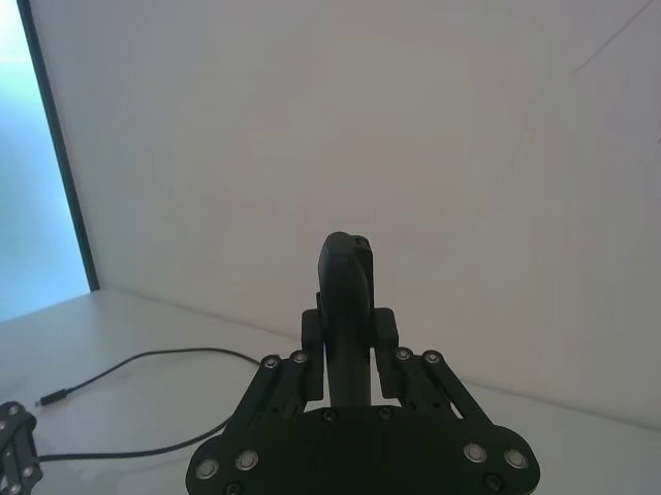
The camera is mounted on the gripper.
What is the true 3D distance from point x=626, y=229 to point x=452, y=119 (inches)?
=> 8.3 inches
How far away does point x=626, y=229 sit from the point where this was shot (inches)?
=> 15.8 inches
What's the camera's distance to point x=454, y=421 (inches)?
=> 4.3 inches
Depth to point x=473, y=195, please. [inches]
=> 18.7 inches
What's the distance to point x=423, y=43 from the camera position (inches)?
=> 18.0 inches
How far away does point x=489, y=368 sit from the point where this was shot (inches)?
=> 20.6 inches
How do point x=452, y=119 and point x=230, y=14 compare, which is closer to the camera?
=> Point x=452, y=119
